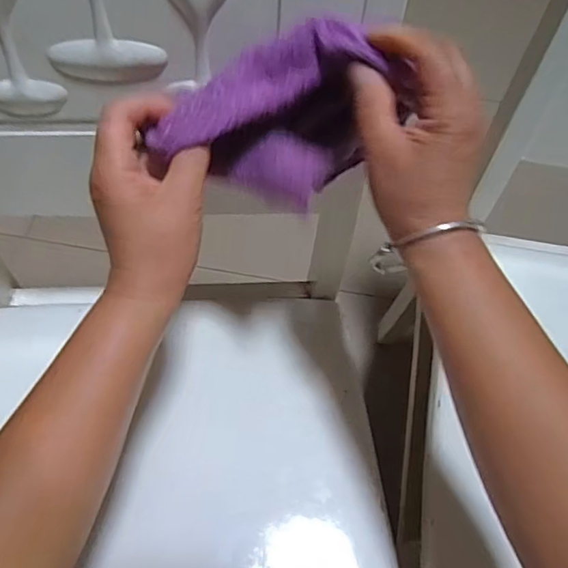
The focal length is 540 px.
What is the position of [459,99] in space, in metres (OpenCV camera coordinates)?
(0.095, -0.101, 0.296)

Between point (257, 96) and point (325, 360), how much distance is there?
0.300 m

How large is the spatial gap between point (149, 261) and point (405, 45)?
188 mm

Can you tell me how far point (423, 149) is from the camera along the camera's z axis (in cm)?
30.2

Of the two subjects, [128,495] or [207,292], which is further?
[207,292]

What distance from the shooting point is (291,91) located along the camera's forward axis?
1.099 ft

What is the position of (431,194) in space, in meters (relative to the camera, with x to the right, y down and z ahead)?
(0.084, -0.051, 0.310)

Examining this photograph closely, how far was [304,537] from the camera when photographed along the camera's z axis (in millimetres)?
476

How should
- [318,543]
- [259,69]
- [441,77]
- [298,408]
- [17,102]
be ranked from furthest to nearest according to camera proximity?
[298,408] → [318,543] → [17,102] → [259,69] → [441,77]

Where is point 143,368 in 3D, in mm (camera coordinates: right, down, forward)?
(-84, 51, 324)

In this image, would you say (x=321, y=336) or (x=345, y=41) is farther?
(x=321, y=336)

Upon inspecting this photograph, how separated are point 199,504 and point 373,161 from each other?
336 millimetres

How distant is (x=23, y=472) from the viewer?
286 millimetres

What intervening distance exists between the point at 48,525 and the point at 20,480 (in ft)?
0.095

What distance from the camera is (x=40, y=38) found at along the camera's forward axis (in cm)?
34.1

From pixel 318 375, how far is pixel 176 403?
14.2 centimetres

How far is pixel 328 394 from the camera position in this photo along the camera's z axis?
0.537 m

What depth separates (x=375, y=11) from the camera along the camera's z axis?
34.1 cm

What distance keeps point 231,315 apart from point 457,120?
12.91 inches

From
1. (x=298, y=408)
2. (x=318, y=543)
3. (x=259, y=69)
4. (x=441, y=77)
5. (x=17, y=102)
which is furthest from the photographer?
(x=298, y=408)

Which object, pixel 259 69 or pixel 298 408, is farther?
pixel 298 408

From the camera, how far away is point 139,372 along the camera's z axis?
32.3 cm

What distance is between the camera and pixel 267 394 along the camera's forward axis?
53.0cm
